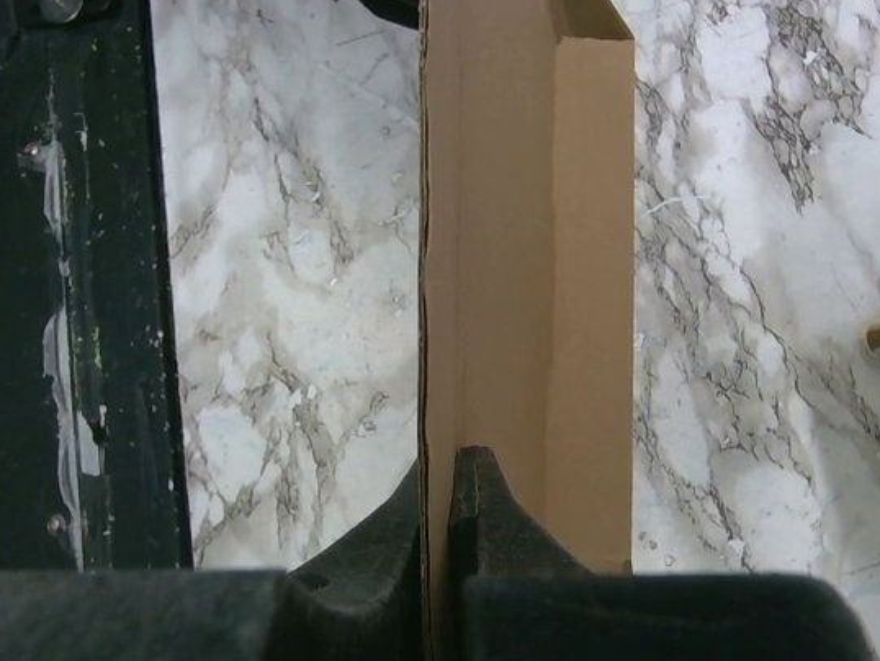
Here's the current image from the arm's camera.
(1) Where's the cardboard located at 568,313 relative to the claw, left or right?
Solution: right
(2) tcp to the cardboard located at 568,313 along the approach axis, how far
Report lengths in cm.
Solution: 7.8
